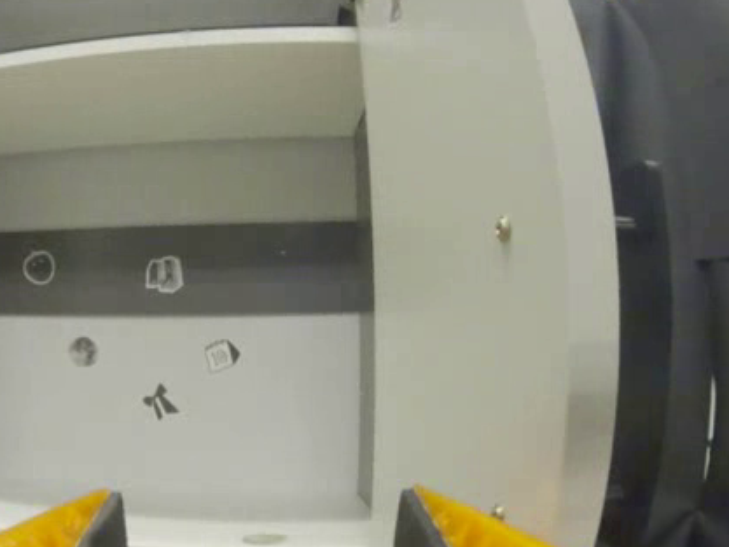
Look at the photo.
Input: Which of these is closer to the viewer: the spot at pixel (576, 369) or the spot at pixel (81, 46)?
Output: The spot at pixel (576, 369)
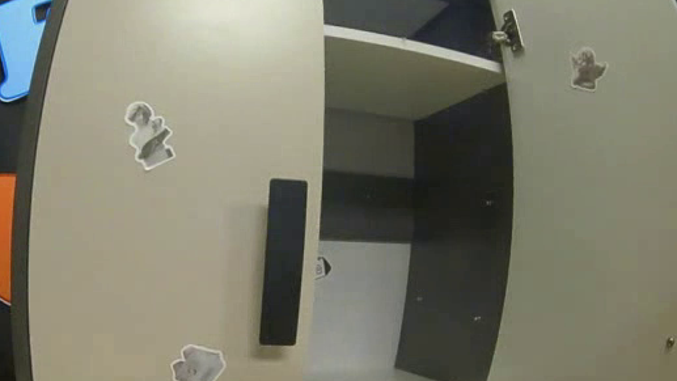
Input: Which of these is closer to the viewer: the spot at pixel (176, 62) or the spot at pixel (427, 210)?
Output: The spot at pixel (176, 62)
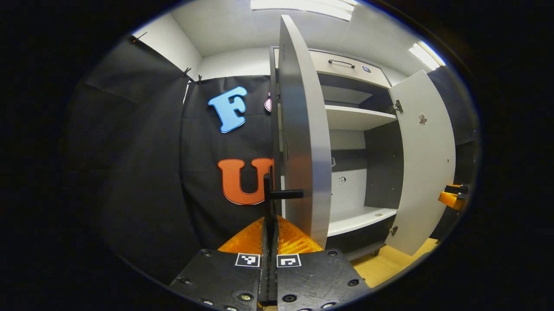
Input: Which of these is closer to the viewer: the spot at pixel (245, 240) or the spot at pixel (242, 174)?
Output: The spot at pixel (245, 240)
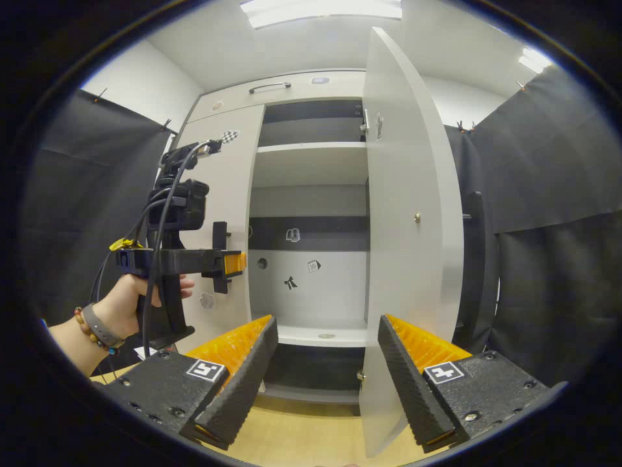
Input: Which of these is closer to the viewer: the spot at pixel (439, 201) or the spot at pixel (311, 375)?
Output: The spot at pixel (439, 201)
